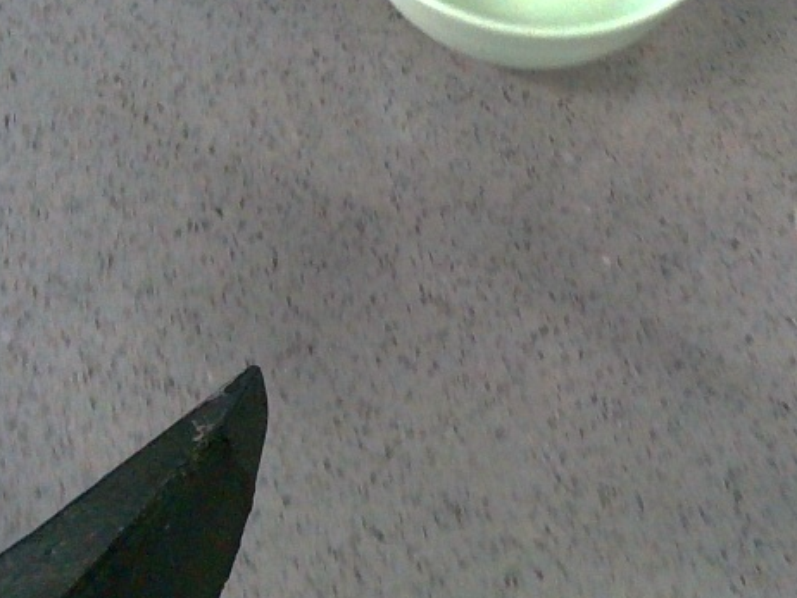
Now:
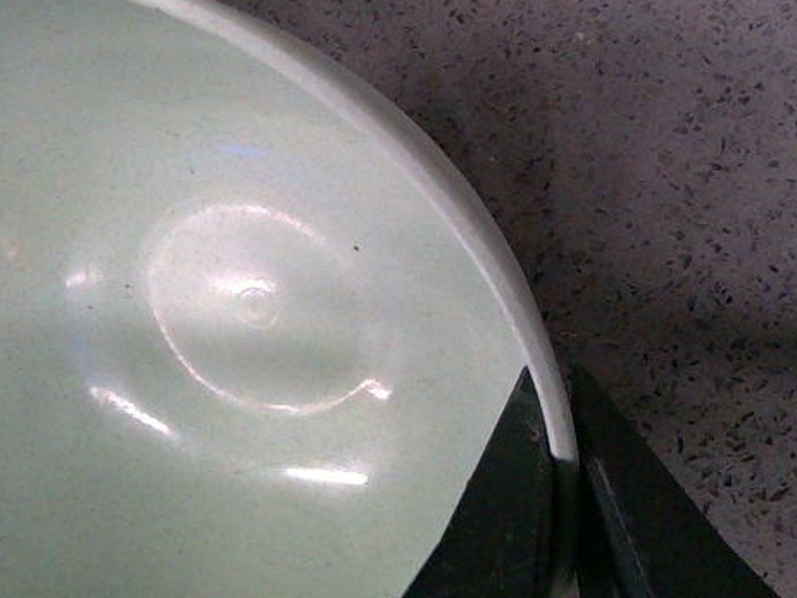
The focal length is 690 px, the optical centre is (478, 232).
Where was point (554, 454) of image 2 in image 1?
on the gripper
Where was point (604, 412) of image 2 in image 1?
on the gripper
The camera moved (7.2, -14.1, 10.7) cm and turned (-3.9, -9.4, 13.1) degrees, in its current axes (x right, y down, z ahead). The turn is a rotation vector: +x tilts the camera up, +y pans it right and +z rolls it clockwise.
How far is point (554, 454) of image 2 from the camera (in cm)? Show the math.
In image 1: it moves with the camera, so can't triangulate
Estimated depth ≈ 8.2 cm
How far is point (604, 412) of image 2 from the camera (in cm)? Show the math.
In image 1: it moves with the camera, so can't triangulate
Estimated depth ≈ 8.7 cm
